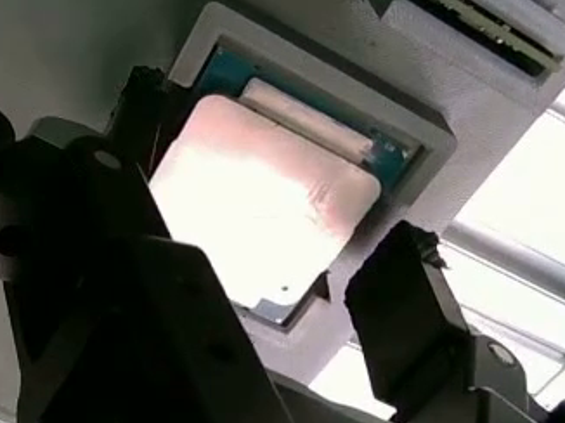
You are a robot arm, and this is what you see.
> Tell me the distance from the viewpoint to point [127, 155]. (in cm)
11.2
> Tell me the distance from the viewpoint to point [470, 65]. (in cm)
12.4
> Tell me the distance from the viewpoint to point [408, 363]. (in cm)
12.8
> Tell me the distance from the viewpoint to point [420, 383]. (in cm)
12.4
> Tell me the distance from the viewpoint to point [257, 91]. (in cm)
13.3
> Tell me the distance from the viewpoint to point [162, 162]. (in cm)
13.7
